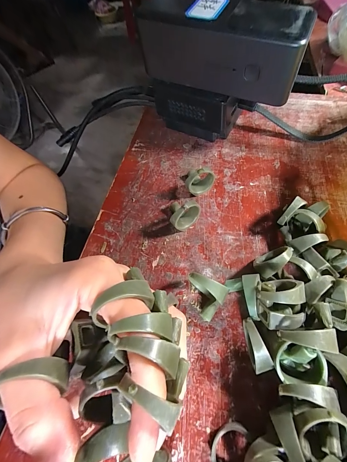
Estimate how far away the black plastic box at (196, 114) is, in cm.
22.7
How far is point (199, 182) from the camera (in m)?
0.19
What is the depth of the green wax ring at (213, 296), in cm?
14.8
